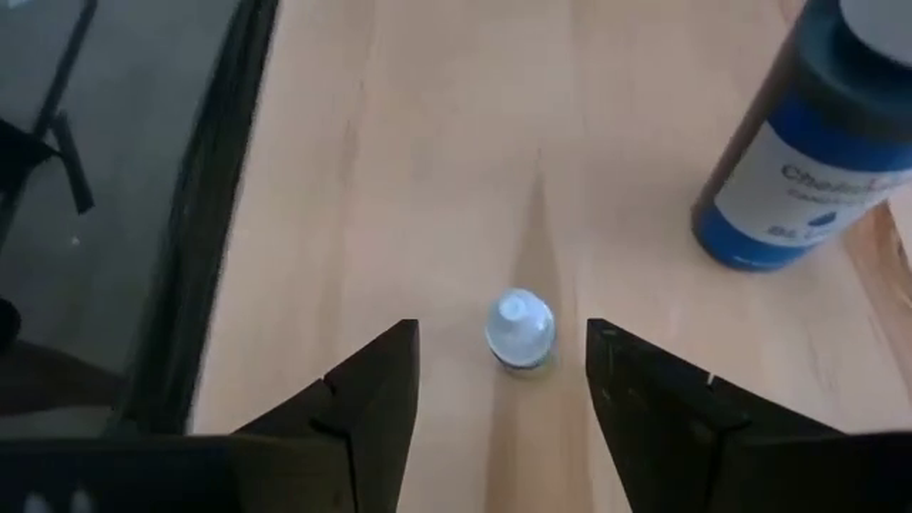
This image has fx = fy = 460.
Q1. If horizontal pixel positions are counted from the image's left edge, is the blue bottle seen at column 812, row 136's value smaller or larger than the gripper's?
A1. Larger.

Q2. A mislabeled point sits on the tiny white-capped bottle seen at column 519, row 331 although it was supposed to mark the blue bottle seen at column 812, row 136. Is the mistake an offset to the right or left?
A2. Left.

